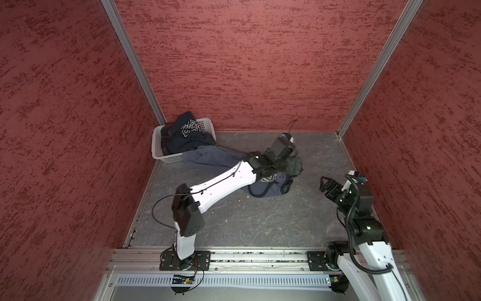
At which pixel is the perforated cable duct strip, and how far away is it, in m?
(122, 280), 0.708 m
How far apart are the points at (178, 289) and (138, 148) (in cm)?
66.8
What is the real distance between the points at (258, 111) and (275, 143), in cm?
60.8
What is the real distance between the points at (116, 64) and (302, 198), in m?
1.073
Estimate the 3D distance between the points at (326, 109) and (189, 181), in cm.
92.6
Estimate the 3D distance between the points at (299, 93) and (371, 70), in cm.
36.8
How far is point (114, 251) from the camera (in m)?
0.776
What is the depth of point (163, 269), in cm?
73.0
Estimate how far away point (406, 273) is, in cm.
73.4
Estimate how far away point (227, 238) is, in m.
0.811
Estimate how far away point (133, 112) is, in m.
0.905
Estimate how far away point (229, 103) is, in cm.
109.3
